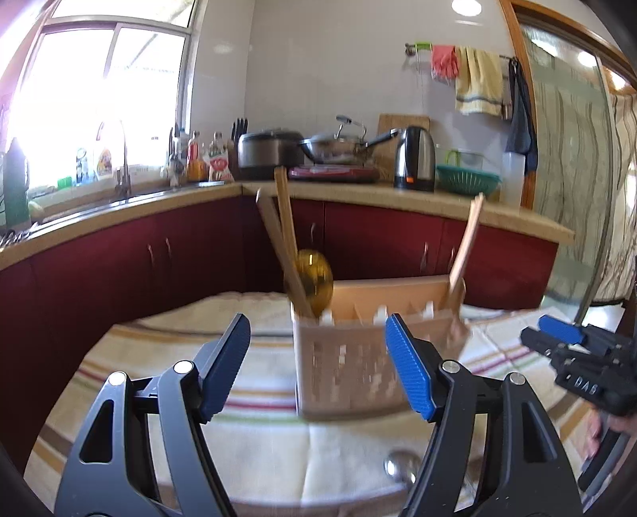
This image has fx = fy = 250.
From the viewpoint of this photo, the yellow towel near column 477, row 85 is 69 centimetres away.
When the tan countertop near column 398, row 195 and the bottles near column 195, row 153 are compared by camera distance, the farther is the bottles.
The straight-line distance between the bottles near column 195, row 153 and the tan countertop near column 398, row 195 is 99 centimetres.
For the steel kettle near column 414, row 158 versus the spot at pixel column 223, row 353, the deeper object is the steel kettle near column 414, row 158.
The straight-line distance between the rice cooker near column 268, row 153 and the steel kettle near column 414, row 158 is 59 centimetres.
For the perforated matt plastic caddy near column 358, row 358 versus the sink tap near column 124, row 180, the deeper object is the sink tap.
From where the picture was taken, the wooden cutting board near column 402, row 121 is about 101 centimetres away.
